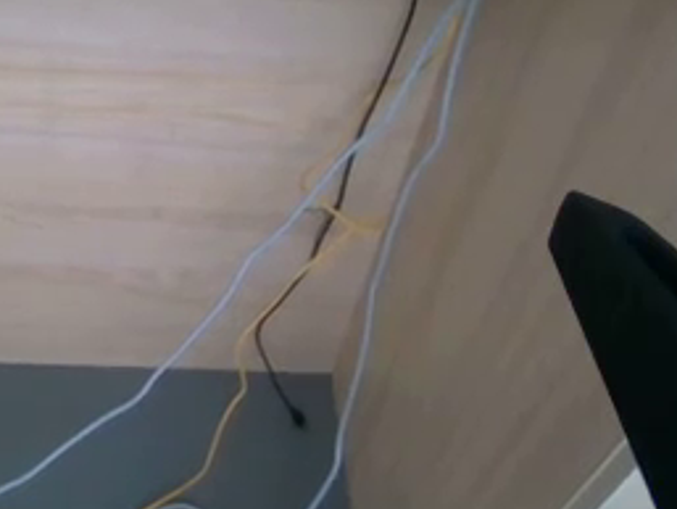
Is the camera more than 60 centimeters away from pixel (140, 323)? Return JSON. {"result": true}
